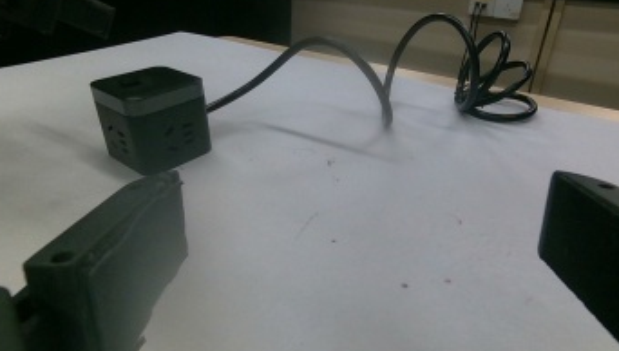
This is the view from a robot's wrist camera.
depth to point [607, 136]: 31.9 centimetres
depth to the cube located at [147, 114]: 25.5 centimetres
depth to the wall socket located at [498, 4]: 126.8 centimetres
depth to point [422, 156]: 29.5 centimetres
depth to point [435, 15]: 33.5 centimetres
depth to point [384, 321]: 17.2 centimetres
